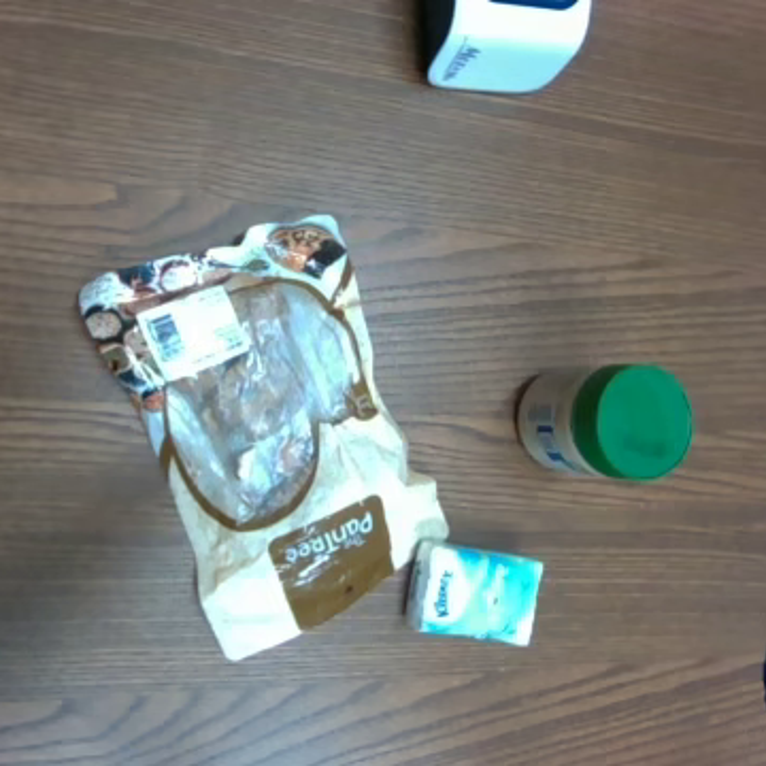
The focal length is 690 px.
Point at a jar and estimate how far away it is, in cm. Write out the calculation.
Position in the image: (605, 418)
Opposite edges: (518, 422), (692, 422)
Apparent size = 692 - 518 = 174 px
True size ≈ 10.0 cm
Depth = focal length * true size / apparent size = 690 * 10.0 / 174 = 39.7 cm
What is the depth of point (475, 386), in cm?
44.7
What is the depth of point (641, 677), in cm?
47.6
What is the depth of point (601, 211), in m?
0.48
